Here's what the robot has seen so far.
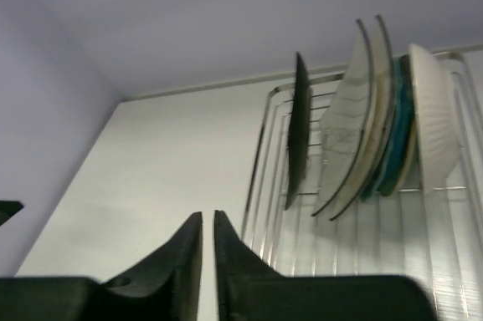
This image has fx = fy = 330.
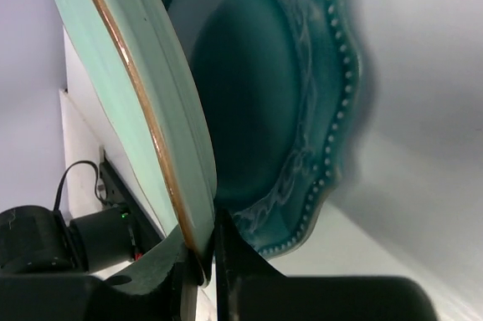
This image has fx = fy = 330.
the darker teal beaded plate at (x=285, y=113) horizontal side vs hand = right
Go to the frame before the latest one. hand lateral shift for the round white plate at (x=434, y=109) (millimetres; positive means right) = 233
